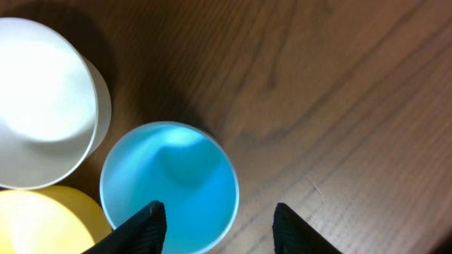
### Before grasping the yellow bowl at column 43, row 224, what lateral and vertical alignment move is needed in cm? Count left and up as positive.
(16.2, -9.9)

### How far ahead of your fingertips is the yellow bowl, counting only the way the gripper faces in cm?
9.5

